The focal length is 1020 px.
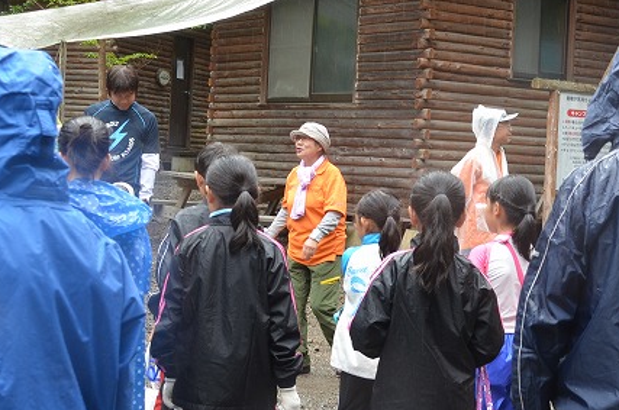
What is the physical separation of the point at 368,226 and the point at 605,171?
250 centimetres

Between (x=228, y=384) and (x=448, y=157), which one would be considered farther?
(x=448, y=157)

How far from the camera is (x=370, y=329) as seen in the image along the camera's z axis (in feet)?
14.2

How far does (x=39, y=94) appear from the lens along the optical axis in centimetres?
263

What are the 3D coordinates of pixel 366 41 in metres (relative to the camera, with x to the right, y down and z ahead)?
(0.74, -2.14, 13.22)

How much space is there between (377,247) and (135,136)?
3.22 m

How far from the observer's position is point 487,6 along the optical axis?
12857mm

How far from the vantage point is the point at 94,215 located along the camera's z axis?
4296 millimetres

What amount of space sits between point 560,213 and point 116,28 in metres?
9.82

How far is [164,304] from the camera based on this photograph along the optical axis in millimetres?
4554

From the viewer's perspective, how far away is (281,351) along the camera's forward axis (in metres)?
4.46

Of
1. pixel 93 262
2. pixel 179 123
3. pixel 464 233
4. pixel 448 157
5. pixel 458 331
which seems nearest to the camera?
pixel 93 262

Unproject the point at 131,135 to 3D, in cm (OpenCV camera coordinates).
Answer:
(-136, -54, 786)

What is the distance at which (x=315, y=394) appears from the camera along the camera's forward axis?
8.03 metres

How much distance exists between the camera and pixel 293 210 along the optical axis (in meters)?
8.00

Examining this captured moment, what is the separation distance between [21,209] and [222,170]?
1.99 metres

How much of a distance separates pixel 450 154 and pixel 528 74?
5.59ft

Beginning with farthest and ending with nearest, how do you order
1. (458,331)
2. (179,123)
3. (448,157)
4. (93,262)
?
(179,123), (448,157), (458,331), (93,262)

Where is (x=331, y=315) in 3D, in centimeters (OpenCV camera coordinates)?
(17, 84, 791)

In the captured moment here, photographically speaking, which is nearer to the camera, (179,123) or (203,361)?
(203,361)

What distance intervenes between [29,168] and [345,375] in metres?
2.87

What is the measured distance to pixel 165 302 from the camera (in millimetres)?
4557

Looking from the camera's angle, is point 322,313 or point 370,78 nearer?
point 322,313
